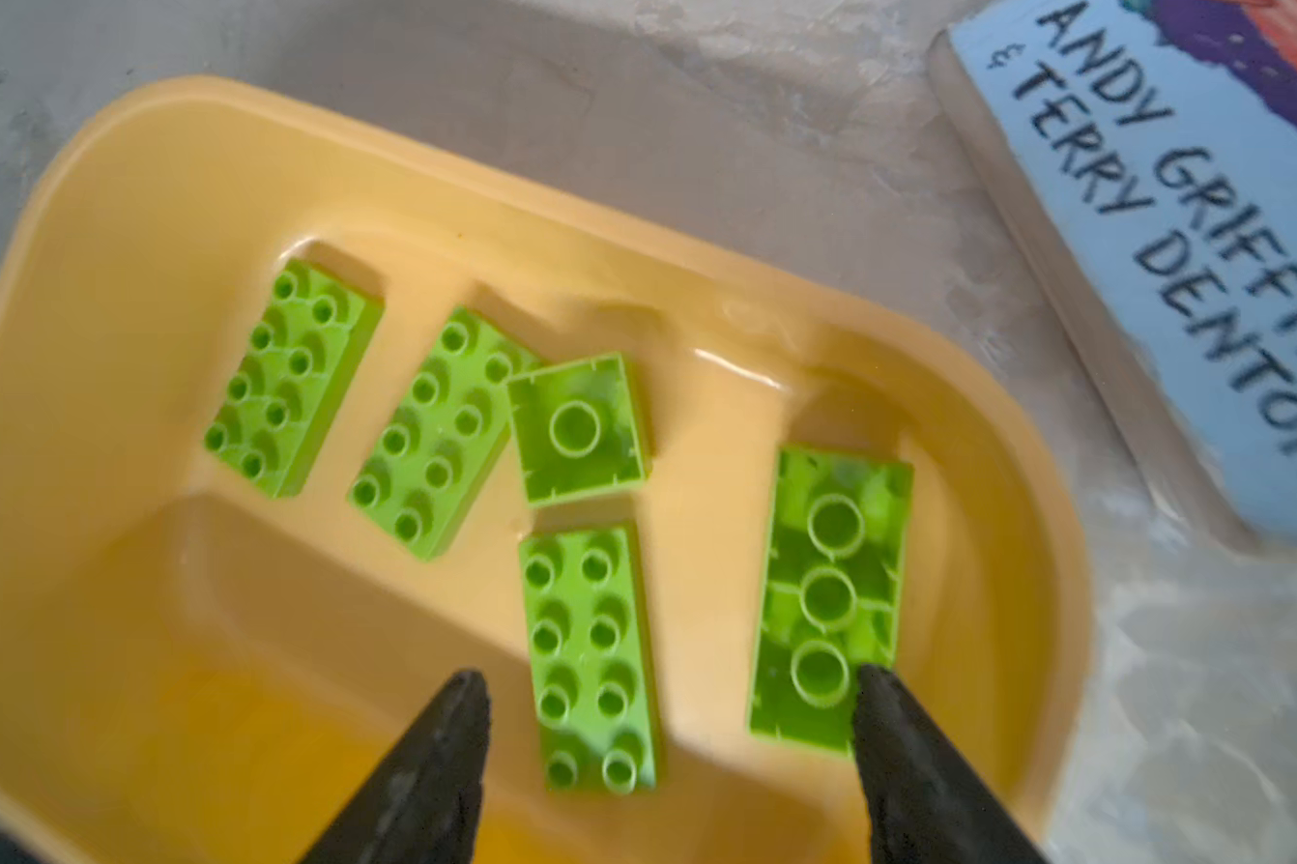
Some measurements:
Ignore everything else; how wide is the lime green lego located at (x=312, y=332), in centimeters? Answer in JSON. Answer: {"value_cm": 3.4}
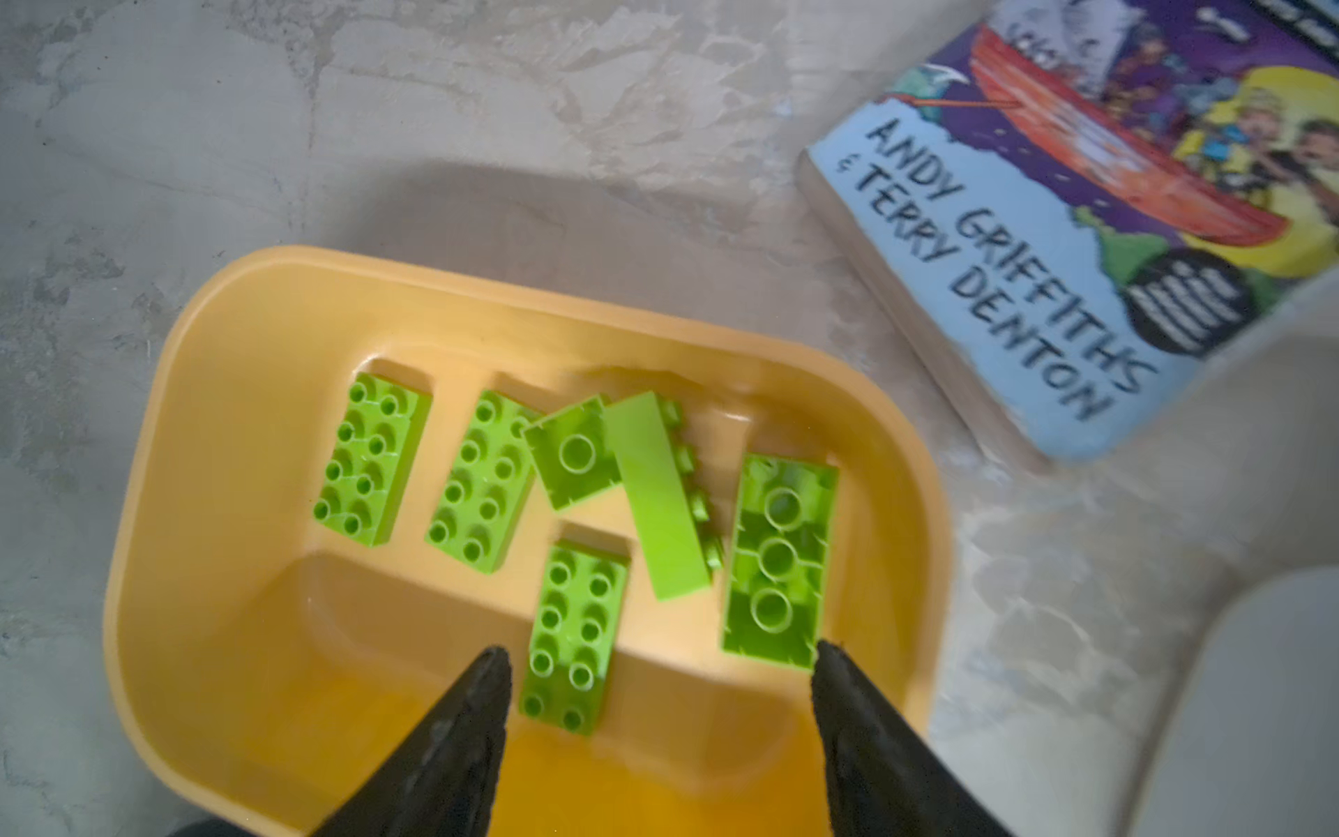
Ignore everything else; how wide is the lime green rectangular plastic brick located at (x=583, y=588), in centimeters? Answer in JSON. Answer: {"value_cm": 3.3}
